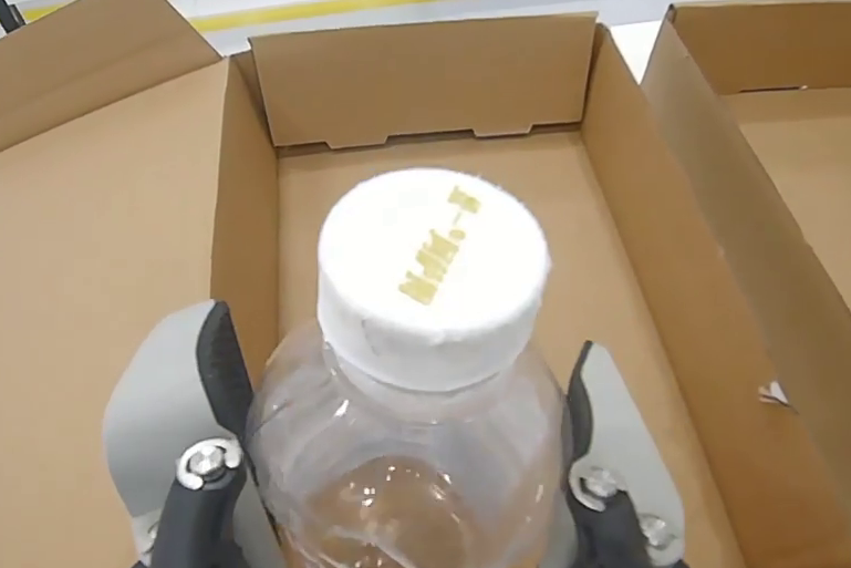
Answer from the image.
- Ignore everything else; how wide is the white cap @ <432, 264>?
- 3.3 cm wide.
